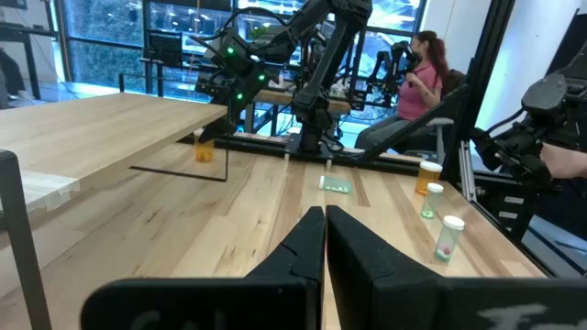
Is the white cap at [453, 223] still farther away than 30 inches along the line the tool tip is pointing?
no
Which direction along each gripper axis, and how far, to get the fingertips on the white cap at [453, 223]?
The TCP reaches the white cap at [453, 223] after a tool-frame translation of 204 millimeters right, 154 millimeters down and 258 millimeters forward.
